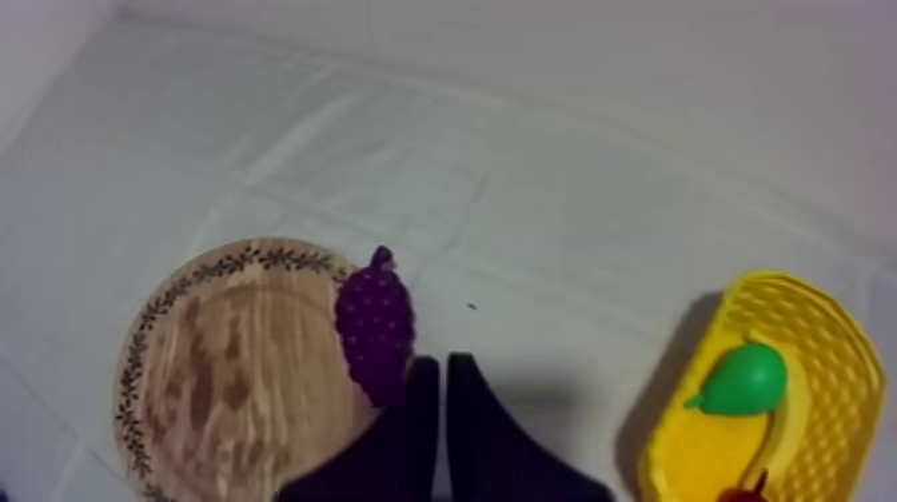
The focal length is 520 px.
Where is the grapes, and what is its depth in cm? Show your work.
Position in the image: (375, 327)
Edges: (342, 340), (414, 317)
Apparent size = sqrt((414 - 342)^2 + (340 - 317)^2) = 76 px
Physical size ≈ 6.0 cm
Distance = focal length * physical size / apparent size = 520 * 6.0 / 76 = 41.1 cm
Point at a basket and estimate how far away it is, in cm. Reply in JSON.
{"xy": [814, 334], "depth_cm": 37.2}
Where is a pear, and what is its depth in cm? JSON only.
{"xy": [741, 382], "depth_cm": 36.4}
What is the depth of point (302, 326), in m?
0.45
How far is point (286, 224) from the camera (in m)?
0.50
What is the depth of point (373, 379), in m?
0.38
